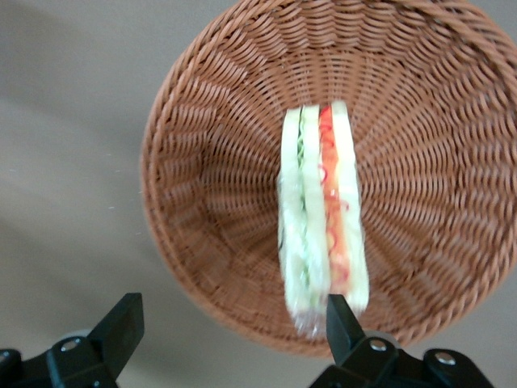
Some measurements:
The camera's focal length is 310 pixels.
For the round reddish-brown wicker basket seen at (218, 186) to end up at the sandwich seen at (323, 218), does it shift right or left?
right
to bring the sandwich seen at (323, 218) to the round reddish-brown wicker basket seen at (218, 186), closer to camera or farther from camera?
farther
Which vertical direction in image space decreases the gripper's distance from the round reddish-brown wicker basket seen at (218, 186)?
up
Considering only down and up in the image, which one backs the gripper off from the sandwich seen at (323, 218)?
down
